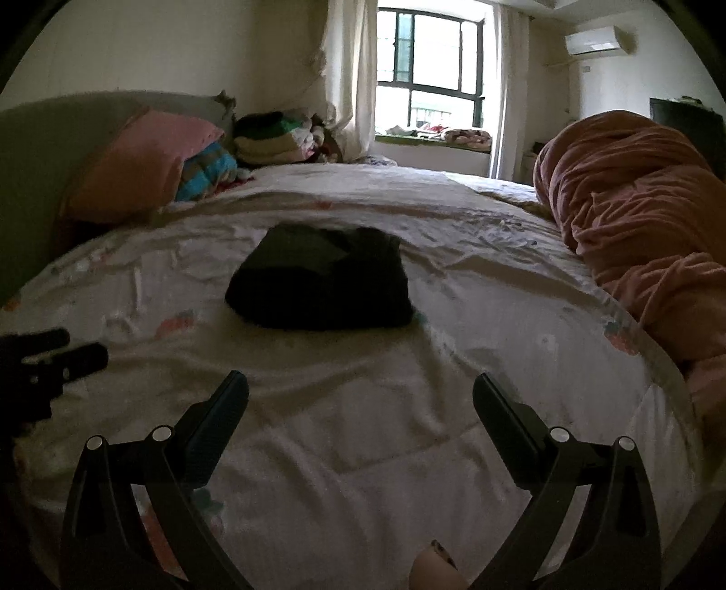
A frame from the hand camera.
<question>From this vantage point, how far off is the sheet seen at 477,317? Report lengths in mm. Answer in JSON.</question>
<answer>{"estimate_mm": 300}</answer>
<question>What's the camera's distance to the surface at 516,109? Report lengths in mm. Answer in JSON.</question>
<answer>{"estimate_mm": 1971}</answer>
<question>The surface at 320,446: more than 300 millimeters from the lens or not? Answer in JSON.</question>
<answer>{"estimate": false}</answer>
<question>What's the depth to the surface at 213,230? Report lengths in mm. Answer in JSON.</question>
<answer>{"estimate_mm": 543}</answer>
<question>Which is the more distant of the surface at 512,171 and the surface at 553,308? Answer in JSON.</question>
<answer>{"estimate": "surface at 512,171"}</answer>
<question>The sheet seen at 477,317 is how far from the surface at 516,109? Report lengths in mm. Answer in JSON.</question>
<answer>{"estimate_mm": 2905}</answer>
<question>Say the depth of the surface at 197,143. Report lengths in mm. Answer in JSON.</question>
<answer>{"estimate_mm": 751}</answer>
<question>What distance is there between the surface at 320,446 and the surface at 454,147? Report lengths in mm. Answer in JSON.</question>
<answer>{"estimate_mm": 2952}</answer>
